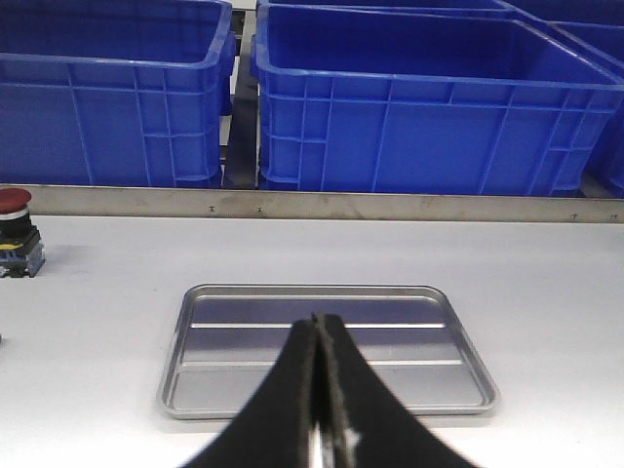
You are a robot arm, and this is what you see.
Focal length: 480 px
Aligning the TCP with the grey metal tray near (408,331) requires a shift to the right.
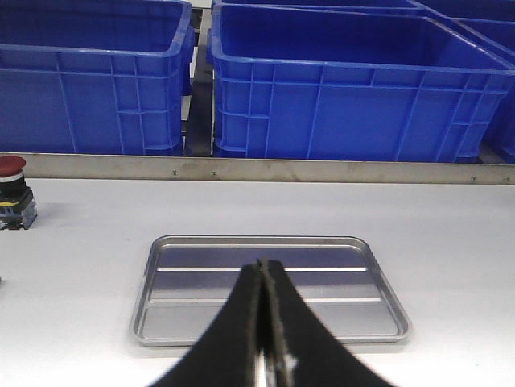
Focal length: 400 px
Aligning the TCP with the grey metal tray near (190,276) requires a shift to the left.
